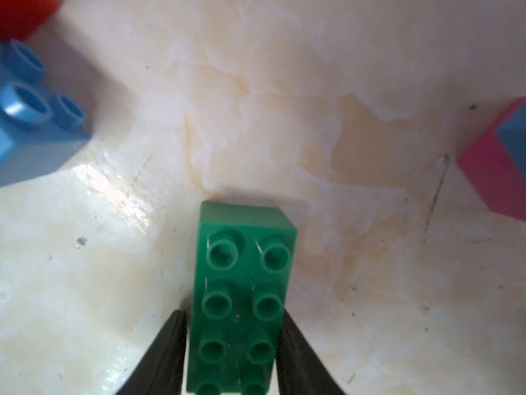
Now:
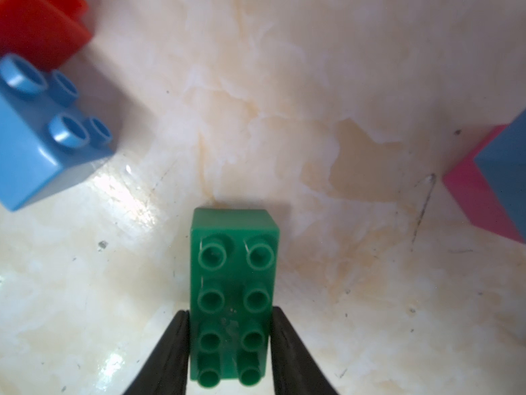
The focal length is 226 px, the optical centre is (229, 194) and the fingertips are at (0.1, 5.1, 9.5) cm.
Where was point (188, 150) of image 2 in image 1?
[173, 133]
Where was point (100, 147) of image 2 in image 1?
[71, 129]
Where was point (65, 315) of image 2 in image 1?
[43, 320]
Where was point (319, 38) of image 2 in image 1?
[316, 3]
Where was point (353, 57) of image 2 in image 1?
[355, 24]
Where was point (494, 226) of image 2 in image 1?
[516, 211]
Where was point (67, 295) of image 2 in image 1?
[45, 298]
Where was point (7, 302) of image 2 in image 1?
out of view
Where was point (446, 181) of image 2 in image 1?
[460, 162]
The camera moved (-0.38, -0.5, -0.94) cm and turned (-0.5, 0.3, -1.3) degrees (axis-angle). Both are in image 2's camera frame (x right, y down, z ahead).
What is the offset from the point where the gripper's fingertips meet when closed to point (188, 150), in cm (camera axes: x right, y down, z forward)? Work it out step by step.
Same point in image 1: (173, 133)
Lens distortion: small
Without the rotation = (173, 133) rotated by (0.5, -0.3, 1.3) degrees = (173, 130)
Shift in y = 130 - 150 = -20 px
Pixels from centre = 130 - 194 = -64 px
Depth = (focal length * move down - pixels from centre * move ahead) / shift = (226 * (-0.5) - (-64) * (-0.94)) / (-20) = (-113 - 60.16) / (-20) = -173.16 / (-20) = 8.7 cm
Right of the camera = (x - centre x) * depth / focal length = (188 - 229) * 8.7 / 226 = -1.6 cm
Down from the camera = (y - centre y) * depth / focal length = (150 - 194) * 8.7 / 226 = -1.7 cm
Offset = (right, down, depth) - fingertips = (-1.6, -1.7, 8.7) - (0.1, 5.1, 9.5) = (-1.7, -6.8, -0.8) cm
Between the fingers? no
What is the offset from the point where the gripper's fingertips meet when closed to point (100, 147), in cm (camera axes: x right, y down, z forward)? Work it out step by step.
Same point in image 1: (71, 129)
Lens distortion: small
Without the rotation = (71, 129) rotated by (0.5, -0.3, 1.3) degrees = (70, 123)
Shift in x = 70 - 100 = -30 px
Pixels from centre = 70 - 229 = -159 px
Depth = (focal length * move right - pixels from centre * move ahead) / shift = (226 * (-0.38) - (-159) * (-0.94)) / (-30) = (-85.88 - 149.46) / (-30) = -235.34 / (-30) = 7.8 cm
Right of the camera = (x - centre x) * depth / focal length = (100 - 229) * 7.8 / 226 = -4.5 cm
Down from the camera = (y - centre y) * depth / focal length = (147 - 194) * 7.8 / 226 = -1.6 cm
Offset = (right, down, depth) - fingertips = (-4.5, -1.6, 7.8) - (0.1, 5.1, 9.5) = (-4.6, -6.7, -1.7) cm
Between the fingers? no
